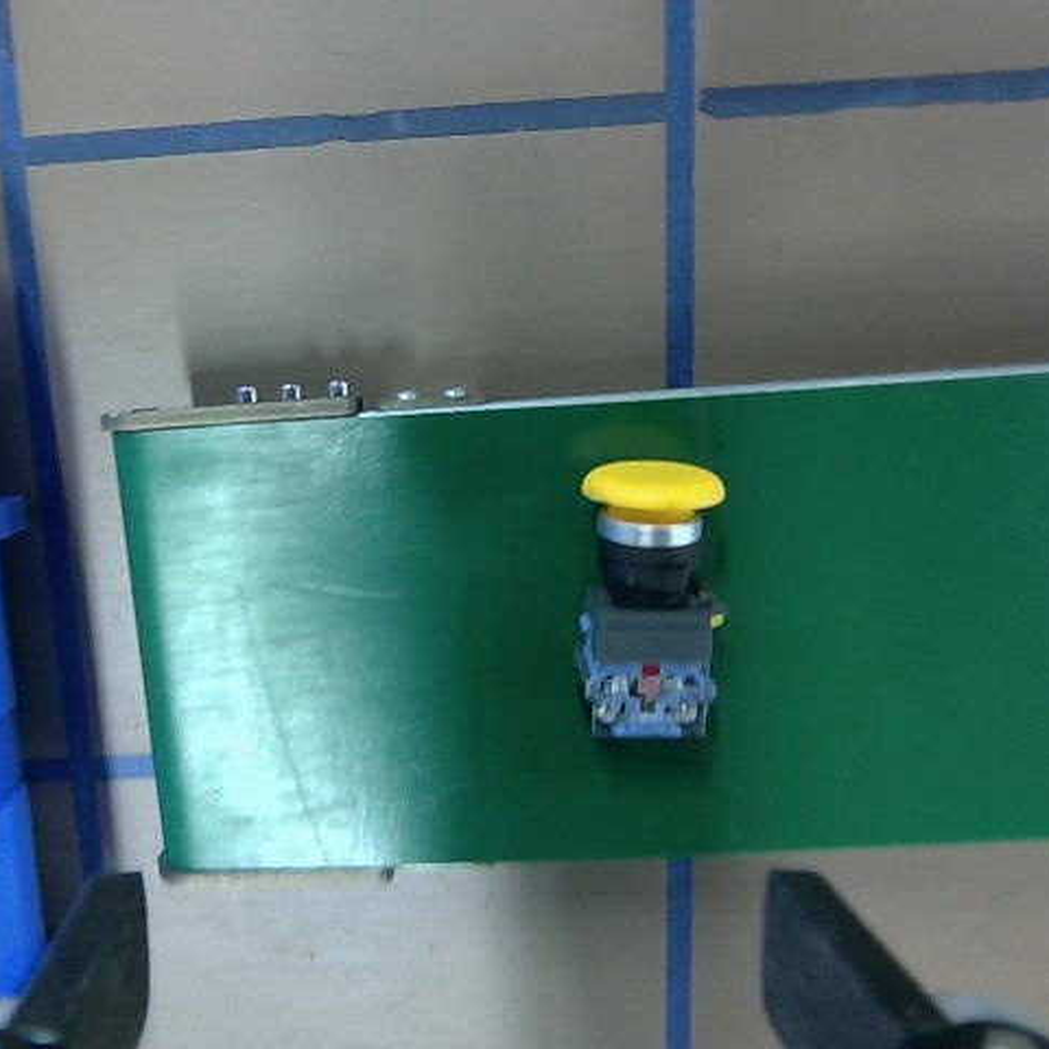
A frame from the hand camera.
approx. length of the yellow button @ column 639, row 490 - 1.6 inches.
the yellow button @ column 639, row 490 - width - 0.7 inches.
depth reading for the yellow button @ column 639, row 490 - 11.7 inches.
